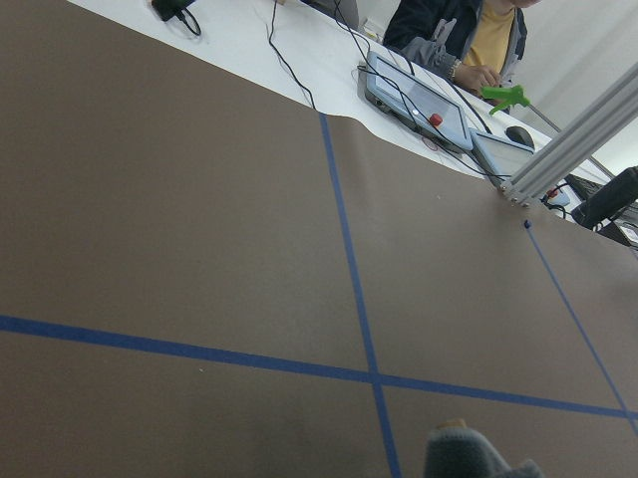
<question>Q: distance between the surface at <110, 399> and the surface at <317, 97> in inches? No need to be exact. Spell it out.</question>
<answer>Thirty inches.</answer>
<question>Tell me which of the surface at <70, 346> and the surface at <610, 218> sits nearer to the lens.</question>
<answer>The surface at <70, 346>.</answer>
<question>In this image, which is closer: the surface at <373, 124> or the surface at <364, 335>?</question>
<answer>The surface at <364, 335>.</answer>
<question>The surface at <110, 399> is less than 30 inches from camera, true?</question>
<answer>Yes.</answer>
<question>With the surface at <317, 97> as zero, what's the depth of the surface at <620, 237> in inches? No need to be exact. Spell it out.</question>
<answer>Eleven inches.</answer>
